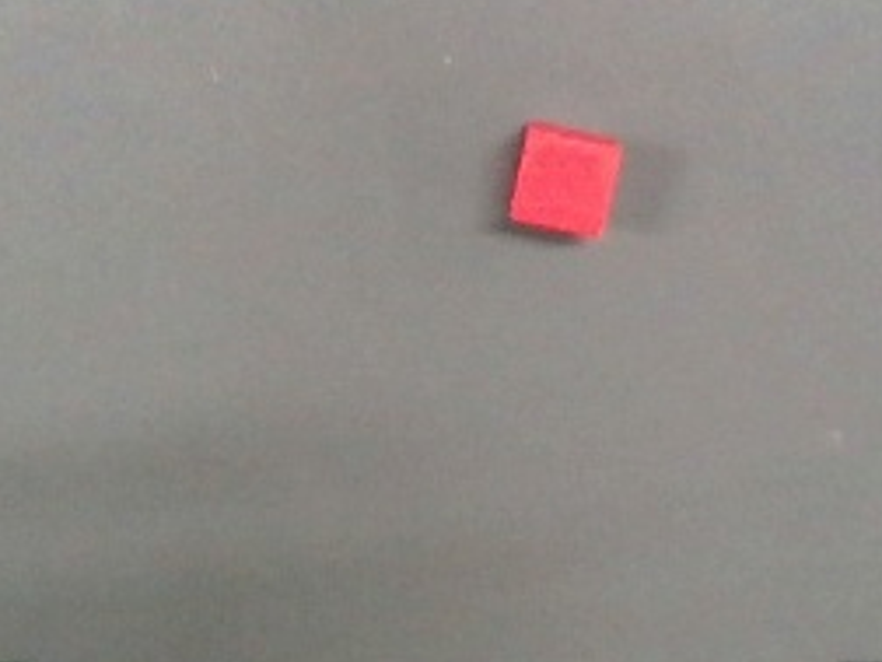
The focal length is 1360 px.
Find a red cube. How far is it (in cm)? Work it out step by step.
Position in the image: (565, 187)
Edge pixels: (557, 231), (575, 131)
Apparent span = √((575 - 557)² + (231 - 131)²) = 102 px
True span ≈ 3.9 cm
Depth = focal length × true span / apparent span = 1360 × 3.9 / 102 = 52.0 cm
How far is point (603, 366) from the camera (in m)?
0.552
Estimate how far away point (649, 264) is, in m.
0.547
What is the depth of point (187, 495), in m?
0.560
